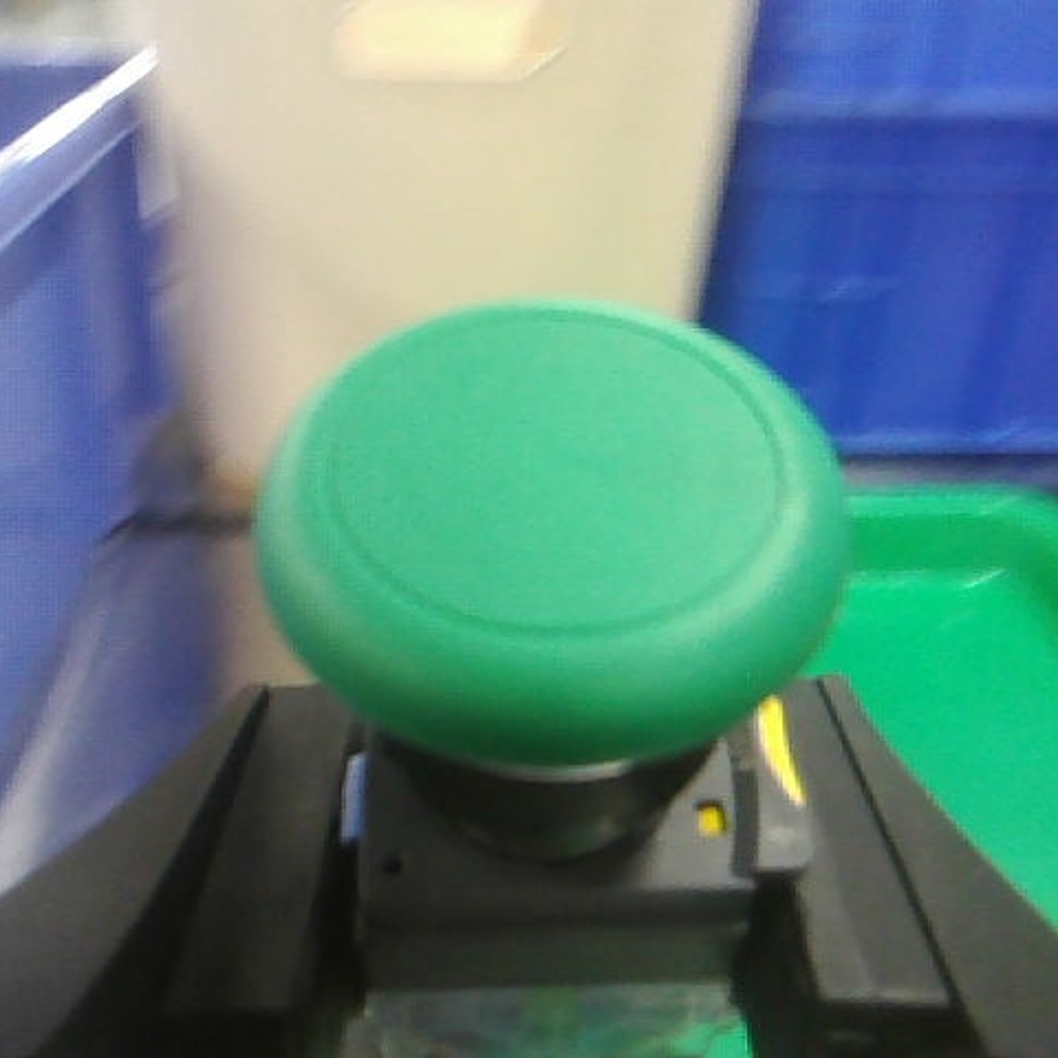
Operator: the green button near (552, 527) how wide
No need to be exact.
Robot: My estimate is 4 centimetres.
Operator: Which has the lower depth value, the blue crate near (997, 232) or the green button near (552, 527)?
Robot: The green button is the nearer one.
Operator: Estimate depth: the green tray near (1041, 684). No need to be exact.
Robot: Estimated at 40 centimetres.
